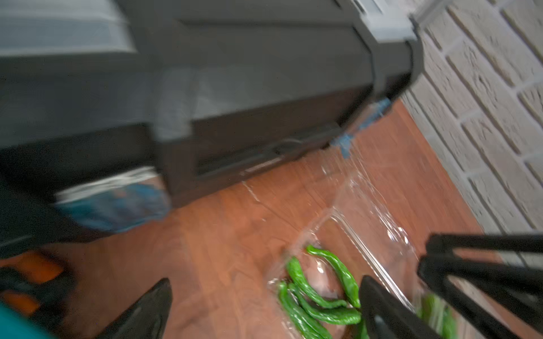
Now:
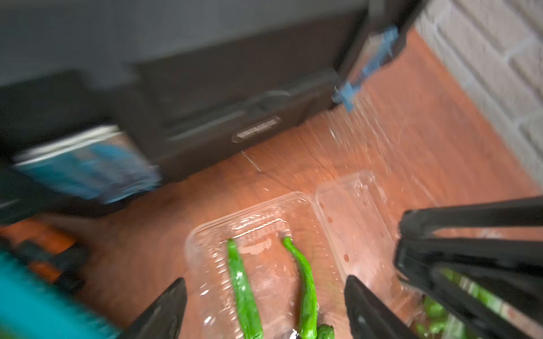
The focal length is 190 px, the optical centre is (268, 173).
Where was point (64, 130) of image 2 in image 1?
[109, 170]
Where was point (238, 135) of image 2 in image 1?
[247, 169]
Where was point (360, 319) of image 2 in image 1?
on the gripper
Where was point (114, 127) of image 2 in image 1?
[153, 169]
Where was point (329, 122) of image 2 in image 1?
[321, 159]
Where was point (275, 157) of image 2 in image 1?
[273, 189]
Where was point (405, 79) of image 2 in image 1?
[384, 127]
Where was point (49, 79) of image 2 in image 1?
[118, 131]
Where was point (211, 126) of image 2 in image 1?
[232, 166]
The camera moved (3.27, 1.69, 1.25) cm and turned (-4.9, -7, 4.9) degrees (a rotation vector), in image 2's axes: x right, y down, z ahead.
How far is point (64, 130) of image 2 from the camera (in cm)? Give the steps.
In image 1: (109, 170)
Lens distortion: small
Without the rotation = (109, 170) rotated by (4.9, 7, -4.9) degrees = (144, 166)
Shift in x = 144 - 64 = 80 px
Pixels from centre = 144 - 268 = -124 px
Depth = (focal length × move right - pixels from centre × move ahead) / shift = (190 × 3.27 - (-124) × 1.25) / 80 = (621.3 - (-155)) / 80 = 776.3 / 80 = 9.7 cm
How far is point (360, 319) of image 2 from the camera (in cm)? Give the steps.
In image 1: it moves with the camera, so can't triangulate
Depth ≈ 7.9 cm
